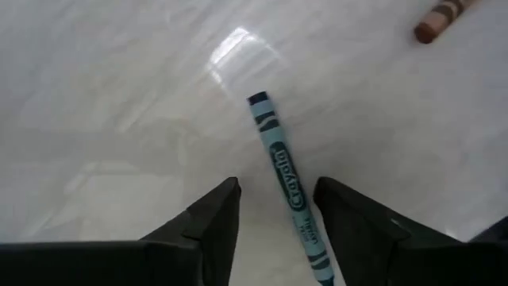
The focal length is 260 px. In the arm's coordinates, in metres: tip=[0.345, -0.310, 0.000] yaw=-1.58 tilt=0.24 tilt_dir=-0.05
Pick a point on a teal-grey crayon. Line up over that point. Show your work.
Teal-grey crayon: pixel (262, 106)
Going straight down, the gripper lands at: (280, 190)
Error right in the image ≈ -0.007 m
Error up in the image ≈ 0.035 m
Image right, in the arm's axes = (cos(yaw), sin(yaw)) = (cos(-1.58), sin(-1.58)) = (-0.009, -1.000)
Image up, in the arm's axes = (-sin(yaw), cos(yaw)) = (1.000, -0.009)
Move = error right * image right + error up * image up = -0.007 * (-0.009, -1.000) + 0.035 * (1.000, -0.009) = (0.035, 0.007) m
Goal = tip + move = (0.345, -0.310) + (0.035, 0.007) = (0.380, -0.303) m
Distance to move = sqrt(0.035^2 + 0.007^2) = 0.036 m
Lined up before the move (within 0.02 m)? 0.036 >= 0.02, so no
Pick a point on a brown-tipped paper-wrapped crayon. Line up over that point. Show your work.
Brown-tipped paper-wrapped crayon: pixel (445, 13)
Going straight down, the gripper lands at: (280, 190)
Error right in the image ≈ 0.053 m
Error up in the image ≈ 0.066 m
Image right, in the arm's axes = (cos(yaw), sin(yaw)) = (cos(-1.58), sin(-1.58)) = (-0.009, -1.000)
Image up, in the arm's axes = (-sin(yaw), cos(yaw)) = (1.000, -0.009)
Move = error right * image right + error up * image up = 0.053 * (-0.009, -1.000) + 0.066 * (1.000, -0.009) = (0.066, -0.054) m
Goal = tip + move = (0.345, -0.310) + (0.066, -0.054) = (0.411, -0.364) m
Distance to move = sqrt(0.066^2 + (-0.054)^2) = 0.085 m
Lined up before the move (within 0.02 m)? 0.085 >= 0.02, so no
